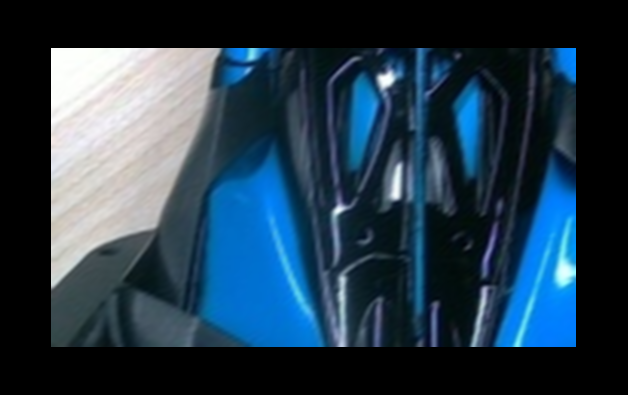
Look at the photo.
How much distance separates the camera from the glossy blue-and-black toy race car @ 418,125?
It's roughly 8.1 centimeters from the lens.
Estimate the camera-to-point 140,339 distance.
7.0 centimeters or so.
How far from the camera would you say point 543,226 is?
7.7 centimeters from the camera.
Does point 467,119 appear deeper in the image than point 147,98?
No
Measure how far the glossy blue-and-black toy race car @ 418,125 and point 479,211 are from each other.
~1.3 centimeters
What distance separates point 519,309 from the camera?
It's about 7.2 centimeters away.
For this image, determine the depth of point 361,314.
Approximately 7.2 centimeters.
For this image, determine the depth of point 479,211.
I'd estimate 7.7 centimeters.
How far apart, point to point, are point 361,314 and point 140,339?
The distance is about 2.3 centimeters.
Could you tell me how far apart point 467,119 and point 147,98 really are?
About 7.6 centimeters apart.
